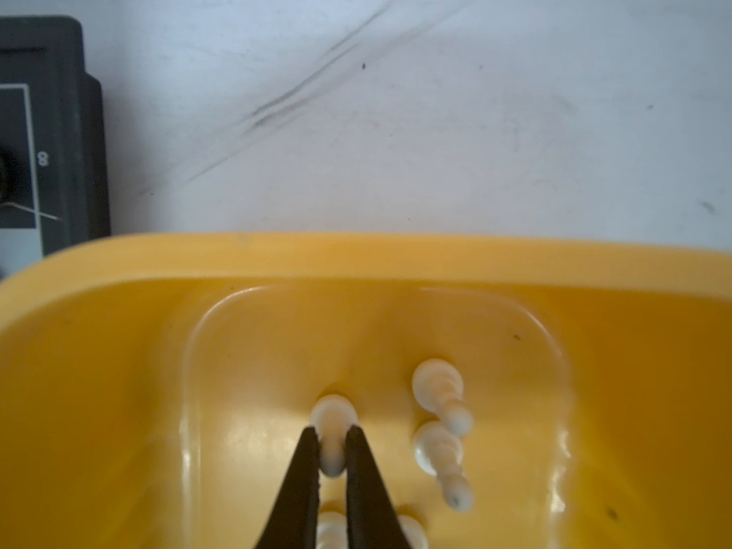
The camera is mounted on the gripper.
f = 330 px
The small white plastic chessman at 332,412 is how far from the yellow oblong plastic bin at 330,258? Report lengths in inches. 3.1 in
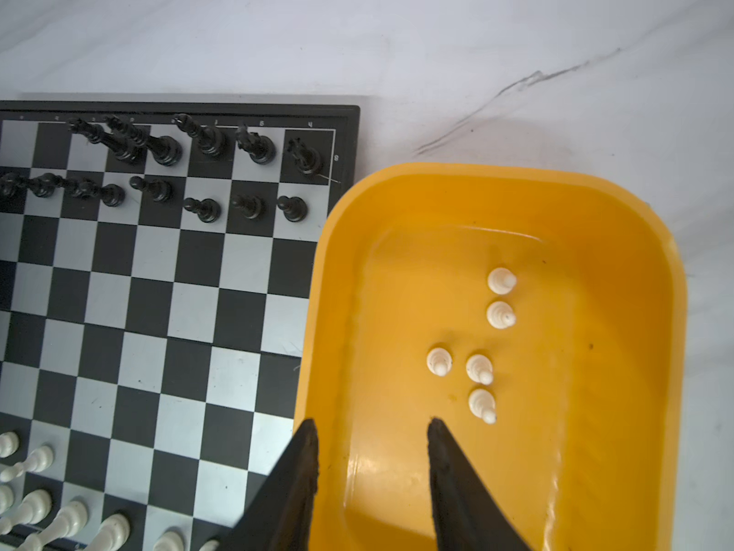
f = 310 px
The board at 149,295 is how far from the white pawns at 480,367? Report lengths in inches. 9.1 in
